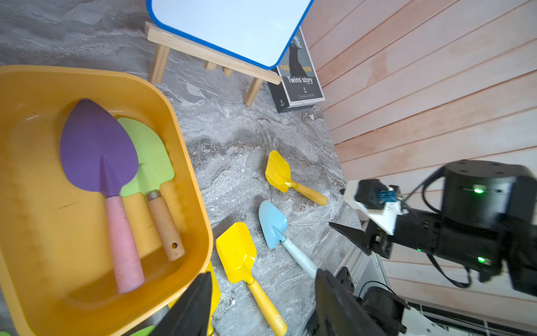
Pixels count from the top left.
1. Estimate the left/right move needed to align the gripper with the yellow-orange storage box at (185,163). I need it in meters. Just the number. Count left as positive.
0.100
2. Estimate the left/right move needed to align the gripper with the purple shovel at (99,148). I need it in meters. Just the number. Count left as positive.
0.197
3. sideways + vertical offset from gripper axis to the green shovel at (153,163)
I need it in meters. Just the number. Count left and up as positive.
0.152, -0.020
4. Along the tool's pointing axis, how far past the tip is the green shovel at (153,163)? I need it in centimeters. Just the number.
17.6
